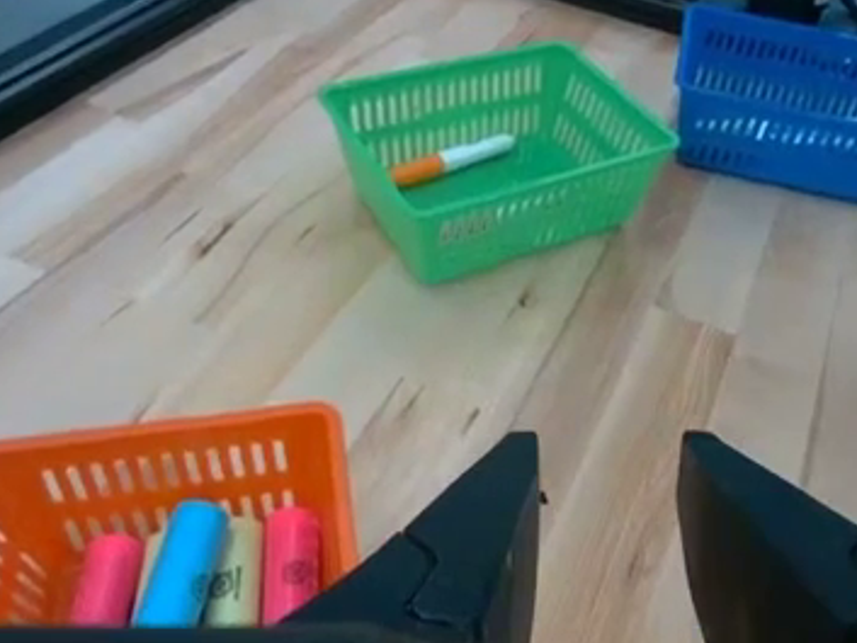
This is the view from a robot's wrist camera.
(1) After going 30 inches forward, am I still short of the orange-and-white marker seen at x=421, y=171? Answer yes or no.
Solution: no
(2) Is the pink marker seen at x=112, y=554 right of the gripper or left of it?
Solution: left
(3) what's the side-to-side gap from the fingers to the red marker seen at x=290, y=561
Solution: 3.7 inches to the left
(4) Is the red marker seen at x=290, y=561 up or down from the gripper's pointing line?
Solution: down
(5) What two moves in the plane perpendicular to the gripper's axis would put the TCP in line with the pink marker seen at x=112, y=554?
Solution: 5.9 inches to the left, 3.9 inches down
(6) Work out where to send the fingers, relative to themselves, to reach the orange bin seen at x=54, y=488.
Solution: 6.5 inches to the left, 3.0 inches down, 4.7 inches forward
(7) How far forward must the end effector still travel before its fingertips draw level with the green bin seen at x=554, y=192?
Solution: approx. 10.9 inches
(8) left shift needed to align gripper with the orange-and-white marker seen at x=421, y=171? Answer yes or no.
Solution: yes
